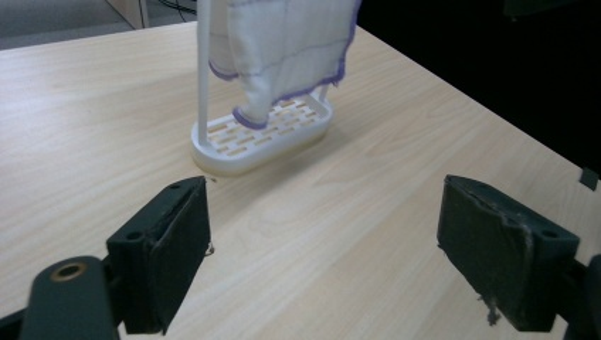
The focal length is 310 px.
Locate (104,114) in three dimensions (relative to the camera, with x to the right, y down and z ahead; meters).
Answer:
(-0.199, -0.057, 0.310)

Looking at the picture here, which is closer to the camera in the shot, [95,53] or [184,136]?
[184,136]

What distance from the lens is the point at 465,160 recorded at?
39.5 centimetres

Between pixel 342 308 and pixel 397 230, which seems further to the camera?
pixel 397 230

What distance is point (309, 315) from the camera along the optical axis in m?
0.23

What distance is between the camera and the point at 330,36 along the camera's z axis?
10.11 inches

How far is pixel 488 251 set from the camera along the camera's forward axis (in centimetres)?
7.3

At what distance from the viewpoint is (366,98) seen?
43.7 centimetres

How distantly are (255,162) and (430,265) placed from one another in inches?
7.45

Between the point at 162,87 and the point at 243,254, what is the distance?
0.23 m

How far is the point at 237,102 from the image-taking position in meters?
0.37

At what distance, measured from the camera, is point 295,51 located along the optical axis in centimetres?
23.5

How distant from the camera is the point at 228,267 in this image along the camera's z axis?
239 mm

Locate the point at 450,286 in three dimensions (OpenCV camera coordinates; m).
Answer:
(0.133, 0.104, 0.272)

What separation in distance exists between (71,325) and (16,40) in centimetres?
178.9

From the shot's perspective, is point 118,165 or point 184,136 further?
point 184,136
